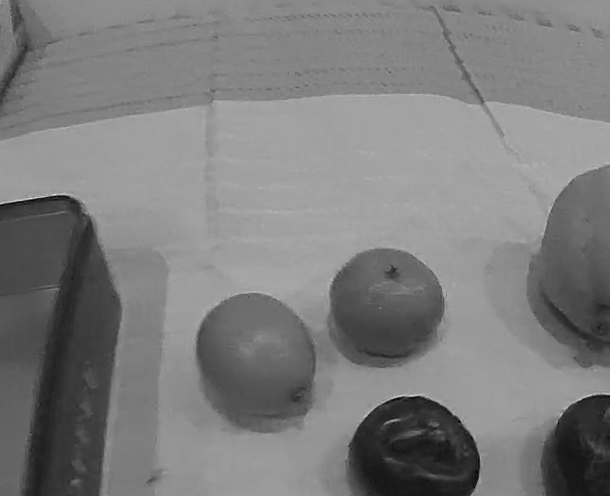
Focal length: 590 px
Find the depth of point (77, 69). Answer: 37.6 centimeters from the camera.
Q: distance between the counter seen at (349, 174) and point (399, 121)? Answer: Around 5.8 centimeters, point to point.
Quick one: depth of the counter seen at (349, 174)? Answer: It's roughly 27.5 centimeters from the lens.
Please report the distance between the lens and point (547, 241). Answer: 20.6 centimeters from the camera.
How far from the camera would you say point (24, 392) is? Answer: I'd estimate 19.3 centimeters.
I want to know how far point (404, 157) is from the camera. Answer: It's roughly 28.6 centimeters from the lens.
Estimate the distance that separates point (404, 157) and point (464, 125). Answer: About 5.0 centimeters.
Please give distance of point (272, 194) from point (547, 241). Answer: It's about 12.1 centimeters.
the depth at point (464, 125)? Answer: The depth is 31.0 centimeters.
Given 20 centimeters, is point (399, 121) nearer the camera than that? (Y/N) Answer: N
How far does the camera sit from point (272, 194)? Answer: That's 26.5 centimeters.
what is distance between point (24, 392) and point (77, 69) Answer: Around 26.2 centimeters.
